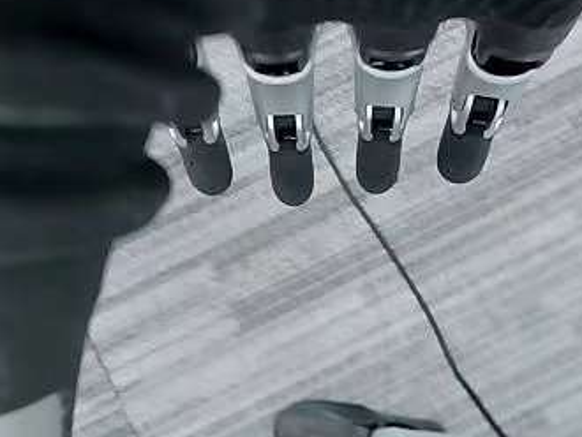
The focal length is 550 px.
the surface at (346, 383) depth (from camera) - 54.1 centimeters
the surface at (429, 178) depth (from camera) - 57.7 centimeters
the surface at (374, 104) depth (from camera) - 17.1 centimeters
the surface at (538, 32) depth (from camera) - 10.9 centimeters
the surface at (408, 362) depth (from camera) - 54.4 centimeters
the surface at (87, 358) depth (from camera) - 54.7 centimeters
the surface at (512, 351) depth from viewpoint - 54.9 centimeters
